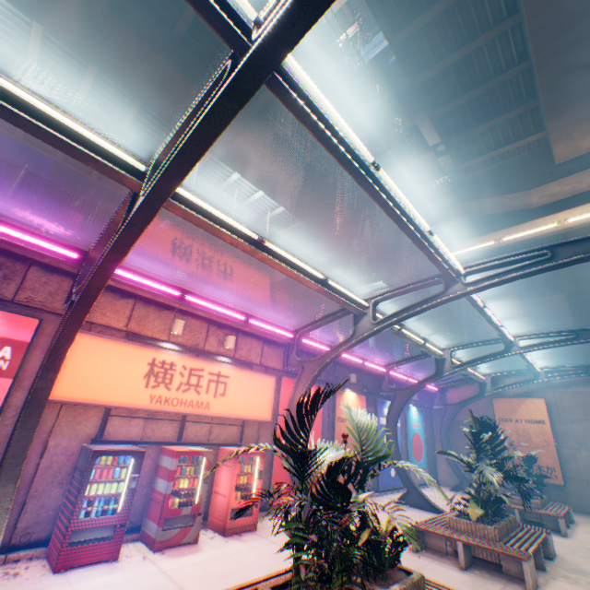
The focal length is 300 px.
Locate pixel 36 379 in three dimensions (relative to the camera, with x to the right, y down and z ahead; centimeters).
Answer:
(-513, 167, 585)

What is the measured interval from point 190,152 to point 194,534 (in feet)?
28.1

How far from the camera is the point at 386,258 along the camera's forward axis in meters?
18.5

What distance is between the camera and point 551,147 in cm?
1177

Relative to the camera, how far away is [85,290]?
17.9 feet

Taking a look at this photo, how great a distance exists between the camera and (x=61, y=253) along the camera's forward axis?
21.7ft

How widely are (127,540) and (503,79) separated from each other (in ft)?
60.6

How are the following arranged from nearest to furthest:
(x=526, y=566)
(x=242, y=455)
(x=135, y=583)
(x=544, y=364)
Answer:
(x=135, y=583)
(x=526, y=566)
(x=242, y=455)
(x=544, y=364)

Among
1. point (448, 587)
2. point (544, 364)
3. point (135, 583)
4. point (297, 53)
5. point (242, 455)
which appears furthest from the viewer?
point (544, 364)

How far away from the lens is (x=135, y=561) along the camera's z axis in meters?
6.09

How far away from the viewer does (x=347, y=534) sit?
3.91 m

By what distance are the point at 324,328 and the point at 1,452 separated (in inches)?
473

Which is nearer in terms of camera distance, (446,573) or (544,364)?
(446,573)

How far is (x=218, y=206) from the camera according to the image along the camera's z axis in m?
17.4

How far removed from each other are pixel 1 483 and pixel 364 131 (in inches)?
621

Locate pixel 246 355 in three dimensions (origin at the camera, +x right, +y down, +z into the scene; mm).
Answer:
(-1774, 2213, 10812)

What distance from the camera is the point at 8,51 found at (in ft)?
37.8

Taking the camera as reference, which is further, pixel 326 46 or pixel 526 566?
pixel 326 46

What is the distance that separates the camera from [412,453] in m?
18.1

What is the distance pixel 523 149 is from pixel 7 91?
18.1 m

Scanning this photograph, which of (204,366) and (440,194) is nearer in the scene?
(204,366)

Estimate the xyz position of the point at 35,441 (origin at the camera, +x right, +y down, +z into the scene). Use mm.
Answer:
(-5594, 3150, 6359)

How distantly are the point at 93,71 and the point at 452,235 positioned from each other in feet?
59.3
